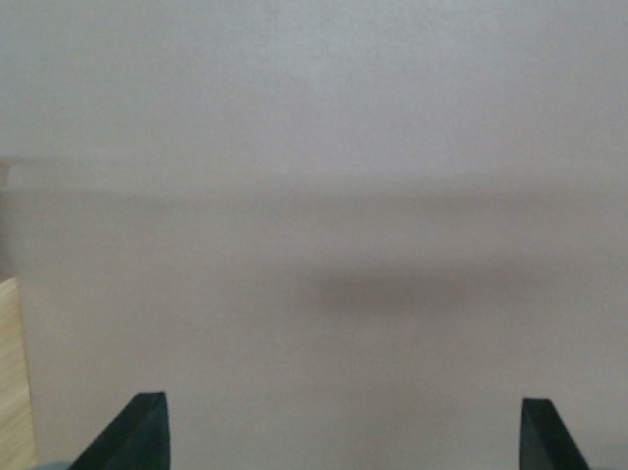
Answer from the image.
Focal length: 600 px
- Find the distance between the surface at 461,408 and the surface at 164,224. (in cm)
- approx. 35.5 cm
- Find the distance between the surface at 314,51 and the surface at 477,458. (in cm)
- approx. 45.0 cm
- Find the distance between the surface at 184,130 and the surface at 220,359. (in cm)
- approx. 23.5 cm
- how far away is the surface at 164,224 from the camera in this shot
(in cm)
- approx. 60.9 cm
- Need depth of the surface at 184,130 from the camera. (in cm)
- approx. 58.3 cm
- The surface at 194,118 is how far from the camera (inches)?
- approx. 22.8 in
